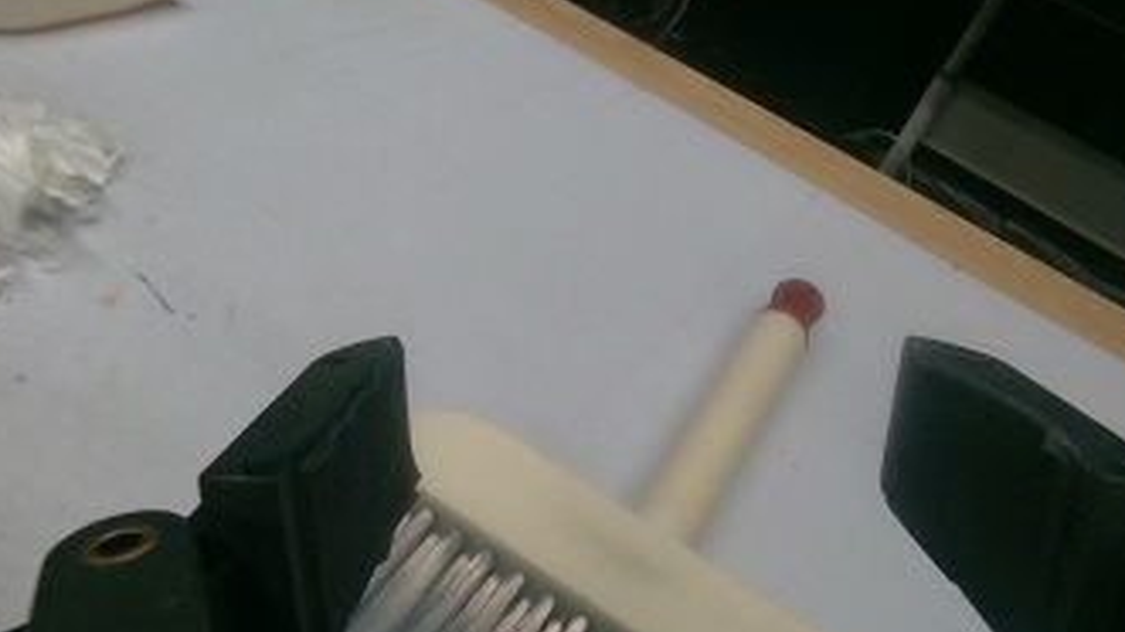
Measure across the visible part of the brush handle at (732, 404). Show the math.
Real size ≈ 2.3 cm
Edge pixels: (708, 390), (763, 424)
Size in pixels = √((763 - 708)² + (424 - 390)²) = 65 px
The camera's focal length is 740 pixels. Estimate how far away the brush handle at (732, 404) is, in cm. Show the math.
Depth = focal length × real size / size in pixels = 740 × 2.3 / 65 = 26.2 cm
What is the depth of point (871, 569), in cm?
23.8
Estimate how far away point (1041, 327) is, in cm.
36.1
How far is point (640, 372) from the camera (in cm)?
27.3
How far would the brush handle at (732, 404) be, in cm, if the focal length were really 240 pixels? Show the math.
Depth = focal length × real size / size in pixels = 240 × 2.3 / 65 = 8.5 cm
